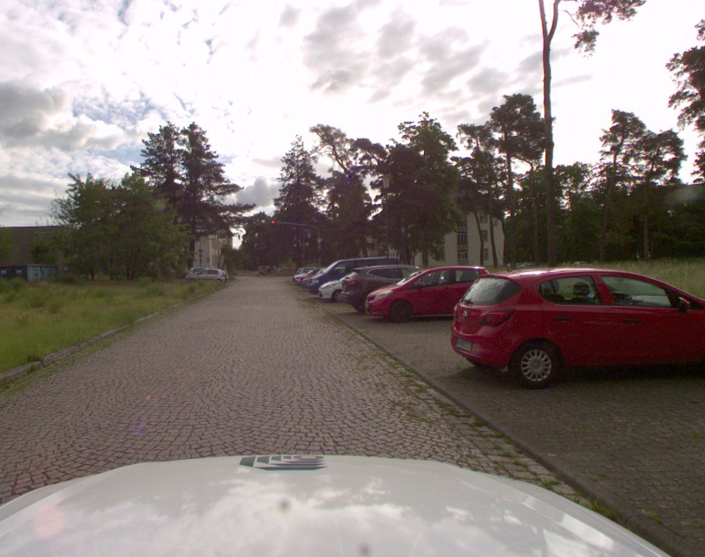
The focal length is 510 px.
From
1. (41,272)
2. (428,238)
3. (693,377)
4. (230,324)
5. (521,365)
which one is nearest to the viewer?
(521,365)

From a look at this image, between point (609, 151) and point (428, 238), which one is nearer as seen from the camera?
point (428, 238)

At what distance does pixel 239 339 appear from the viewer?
10.7 meters

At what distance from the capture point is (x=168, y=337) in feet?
36.4

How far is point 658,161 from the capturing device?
69.5 m

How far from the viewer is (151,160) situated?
210 feet

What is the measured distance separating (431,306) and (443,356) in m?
5.55

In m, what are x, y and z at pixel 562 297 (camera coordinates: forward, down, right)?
(7.85, 0.25, 2.87)

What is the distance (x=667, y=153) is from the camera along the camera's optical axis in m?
75.3

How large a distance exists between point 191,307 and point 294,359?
44.0 ft

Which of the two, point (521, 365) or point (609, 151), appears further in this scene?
point (609, 151)

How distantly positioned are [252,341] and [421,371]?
4105mm

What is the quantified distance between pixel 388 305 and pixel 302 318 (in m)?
2.69

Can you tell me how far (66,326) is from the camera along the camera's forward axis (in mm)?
12006

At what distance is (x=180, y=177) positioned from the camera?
62.9 meters

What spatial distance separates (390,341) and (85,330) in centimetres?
705

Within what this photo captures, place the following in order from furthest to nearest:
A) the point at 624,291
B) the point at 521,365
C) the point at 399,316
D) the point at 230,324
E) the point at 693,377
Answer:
the point at 399,316 → the point at 230,324 → the point at 624,291 → the point at 693,377 → the point at 521,365

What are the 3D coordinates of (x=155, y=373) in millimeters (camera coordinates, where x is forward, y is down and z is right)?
(7232, 1376, -2931)

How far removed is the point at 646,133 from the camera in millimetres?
73794

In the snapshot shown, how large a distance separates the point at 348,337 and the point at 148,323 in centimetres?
664

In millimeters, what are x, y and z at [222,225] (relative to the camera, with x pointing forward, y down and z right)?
(64450, -6722, -17208)

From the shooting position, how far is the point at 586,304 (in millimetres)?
7075

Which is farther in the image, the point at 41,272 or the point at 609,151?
the point at 609,151
